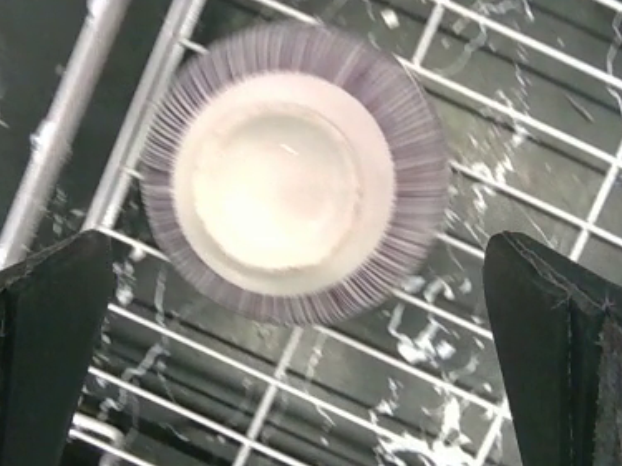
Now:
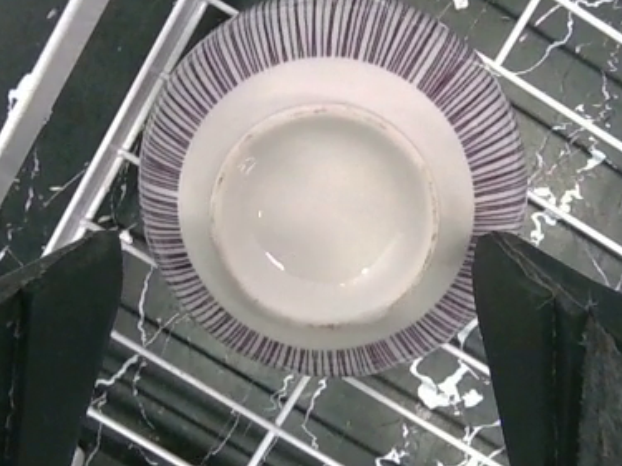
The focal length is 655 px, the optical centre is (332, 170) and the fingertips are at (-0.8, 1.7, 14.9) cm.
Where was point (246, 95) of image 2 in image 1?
[212, 106]
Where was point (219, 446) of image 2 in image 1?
[236, 414]
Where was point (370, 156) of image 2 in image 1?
[307, 140]
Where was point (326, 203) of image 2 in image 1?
[279, 178]
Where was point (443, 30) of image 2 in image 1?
[359, 41]
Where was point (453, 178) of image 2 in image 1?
[371, 148]
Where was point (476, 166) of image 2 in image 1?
[391, 138]
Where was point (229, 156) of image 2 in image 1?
[202, 151]
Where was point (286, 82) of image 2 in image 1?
[240, 92]
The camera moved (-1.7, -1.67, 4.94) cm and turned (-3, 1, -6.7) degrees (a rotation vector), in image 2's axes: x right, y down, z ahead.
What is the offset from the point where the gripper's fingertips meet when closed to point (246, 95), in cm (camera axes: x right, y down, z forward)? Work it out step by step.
In image 1: (212, 106)
Lens distortion: small
Corrected for the turn = (212, 106) rotated by (3, -1, 6.7) degrees = (210, 57)
Disparity in y = 57 - 95 = -38 px
Pixels from centre = 57 - 170 = -113 px
Depth = (focal length × move down - pixels from centre × move ahead) / disparity = (655 × (-1.67) - (-113) × 4.94) / (-38) = (-1093.85 - (-558.22)) / (-38) = -535.63 / (-38) = 14.1 cm
Right of the camera = (x - centre x) × depth / focal length = (246 - 332) × 14.1 / 655 = -1.9 cm
Down from the camera = (y - centre y) × depth / focal length = (95 - 170) × 14.1 / 655 = -1.6 cm
From the fingertips = (right, down, depth) - fingertips = (-1.9, -1.6, 14.1) - (-0.8, 1.7, 14.9) = (-1.1, -3.3, -0.8) cm
Would the fingertips close on that exact spot? no
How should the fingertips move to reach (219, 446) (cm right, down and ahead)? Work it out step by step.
In image 1: (236, 414)
Lens distortion: small
Corrected for the turn = (236, 414) rotated by (3, -1, 6.7) degrees = (201, 363)
Disparity in y = 363 - 446 = -83 px
Pixels from centre = 363 - 170 = 193 px
Depth = (focal length × move down - pixels from centre × move ahead) / disparity = (655 × (-1.67) - 193 × 4.94) / (-83) = (-1093.85 - 953.42) / (-83) = -2047.27 / (-83) = 24.7 cm
Right of the camera = (x - centre x) × depth / focal length = (219 - 332) × 24.7 / 655 = -4.3 cm
Down from the camera = (y - centre y) × depth / focal length = (446 - 170) × 24.7 / 655 = 10.4 cm
From the fingertips = (right, down, depth) - fingertips = (-4.3, 10.4, 24.7) - (-0.8, 1.7, 14.9) = (-3.5, 8.7, 9.8) cm
Would the fingertips close on that exact spot? no
